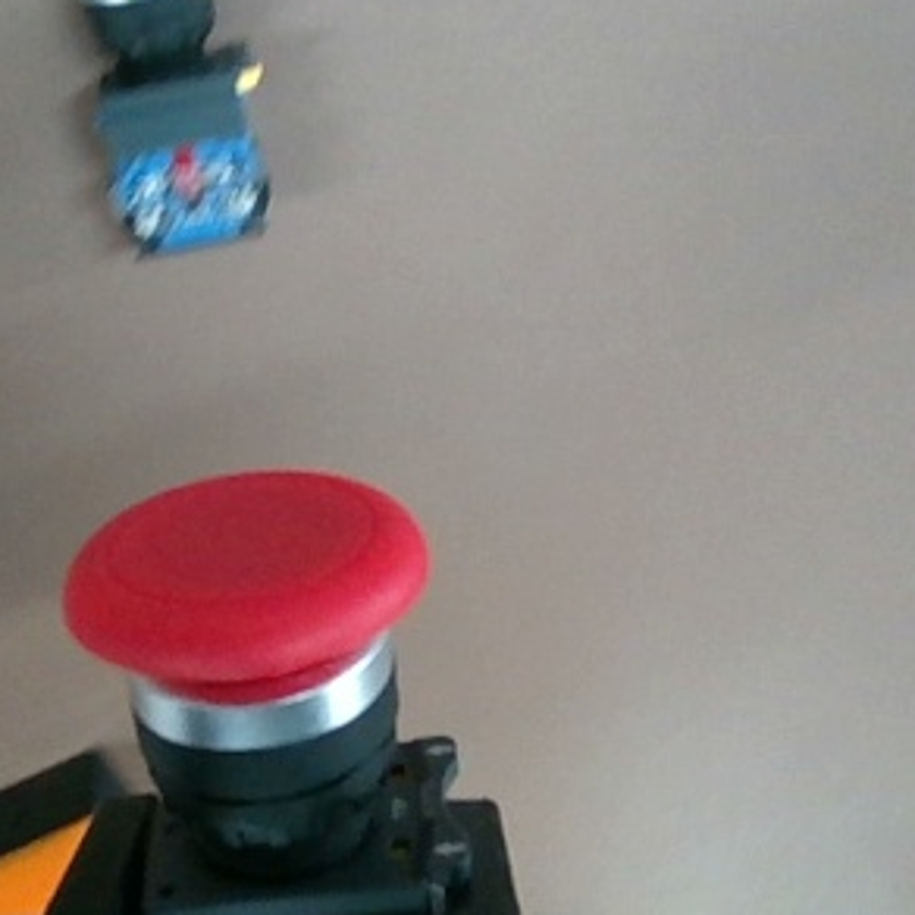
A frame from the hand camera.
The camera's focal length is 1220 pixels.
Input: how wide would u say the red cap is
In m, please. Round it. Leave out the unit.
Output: 0.04
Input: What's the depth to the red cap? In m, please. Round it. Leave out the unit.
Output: 0.13
